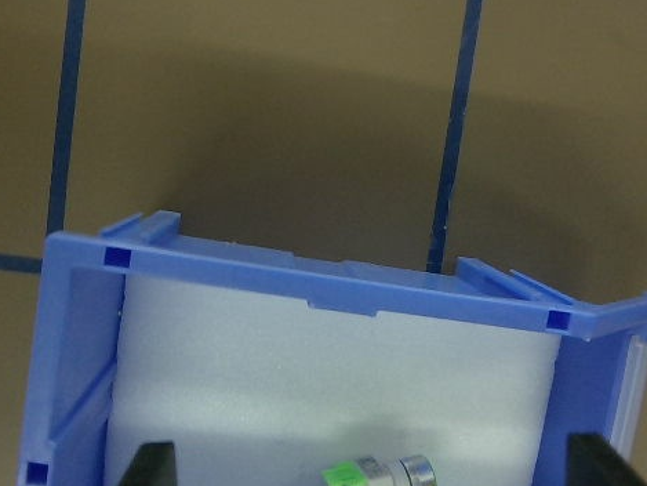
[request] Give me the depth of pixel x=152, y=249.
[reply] Its depth is about 270 mm.
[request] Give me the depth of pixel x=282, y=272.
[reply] Its depth is about 271 mm.
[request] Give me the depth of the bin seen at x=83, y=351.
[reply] Its depth is about 312 mm.
